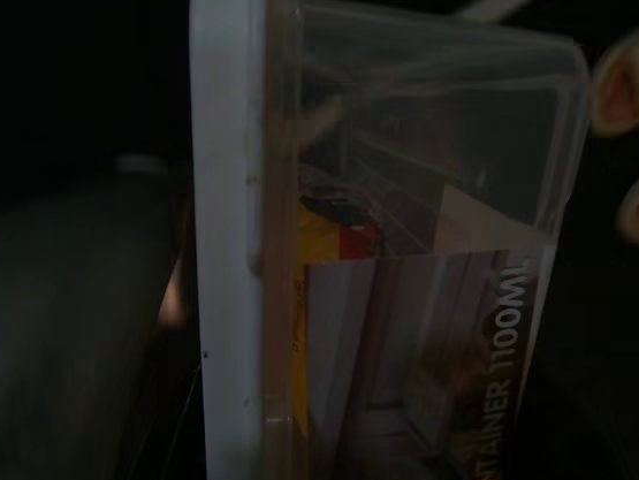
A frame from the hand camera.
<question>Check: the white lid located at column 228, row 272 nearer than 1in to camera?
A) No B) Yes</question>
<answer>A</answer>
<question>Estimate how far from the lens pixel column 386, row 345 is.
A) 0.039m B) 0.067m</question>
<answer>B</answer>
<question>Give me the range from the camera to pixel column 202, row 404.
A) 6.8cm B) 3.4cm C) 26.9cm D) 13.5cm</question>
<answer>A</answer>
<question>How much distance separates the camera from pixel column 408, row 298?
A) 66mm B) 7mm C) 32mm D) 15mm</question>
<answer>A</answer>
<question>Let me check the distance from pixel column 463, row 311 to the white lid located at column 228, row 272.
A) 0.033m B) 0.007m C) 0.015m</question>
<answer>A</answer>
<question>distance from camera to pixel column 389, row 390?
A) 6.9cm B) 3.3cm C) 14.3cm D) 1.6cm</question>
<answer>A</answer>
